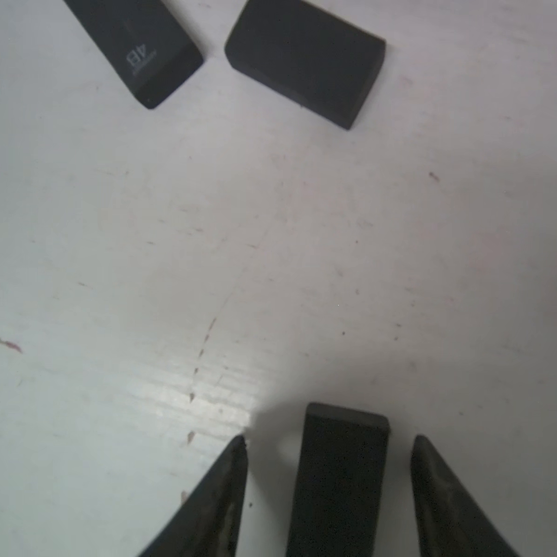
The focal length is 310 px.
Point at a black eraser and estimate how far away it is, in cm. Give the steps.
Pixel: (337, 495)
Opposite edges: (296, 479), (380, 490)
Size in the image = sqrt((380 - 296)^2 + (490 - 479)^2) = 85 px
True size ≈ 2.4 cm
Distance = focal length * true size / size in the image = 310 * 2.4 / 85 = 8.8 cm
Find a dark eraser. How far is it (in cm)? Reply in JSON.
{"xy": [294, 47], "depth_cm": 9.4}
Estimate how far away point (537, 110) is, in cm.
9.7
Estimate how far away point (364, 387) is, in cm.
9.8
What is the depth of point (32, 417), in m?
0.10
